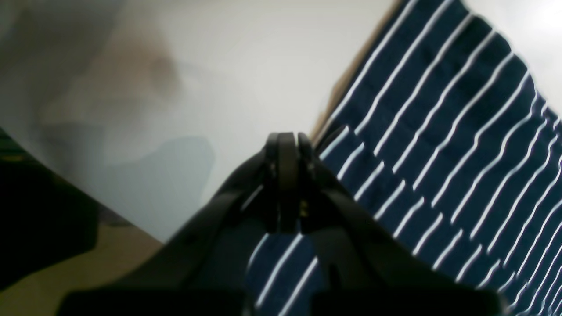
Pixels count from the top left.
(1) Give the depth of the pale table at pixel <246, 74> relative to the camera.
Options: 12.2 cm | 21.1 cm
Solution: 21.1 cm
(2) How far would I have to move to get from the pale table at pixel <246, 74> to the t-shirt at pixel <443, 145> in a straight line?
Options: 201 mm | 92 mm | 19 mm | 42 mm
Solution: 201 mm
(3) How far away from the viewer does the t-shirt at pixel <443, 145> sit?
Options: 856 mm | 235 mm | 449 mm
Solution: 235 mm
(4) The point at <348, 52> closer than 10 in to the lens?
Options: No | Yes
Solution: Yes
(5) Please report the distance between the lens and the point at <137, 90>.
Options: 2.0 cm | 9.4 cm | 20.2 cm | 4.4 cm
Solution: 20.2 cm
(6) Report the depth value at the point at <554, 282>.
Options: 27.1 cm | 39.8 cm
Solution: 27.1 cm
